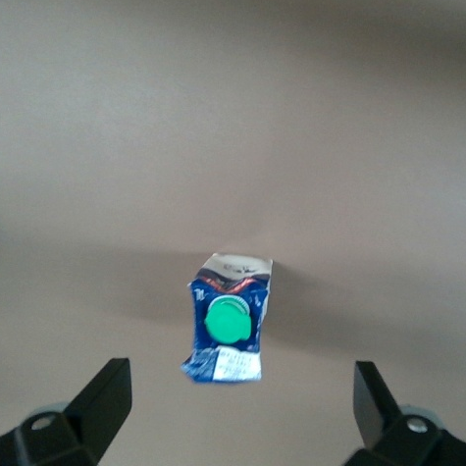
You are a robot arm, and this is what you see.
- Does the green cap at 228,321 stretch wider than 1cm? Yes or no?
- Yes.
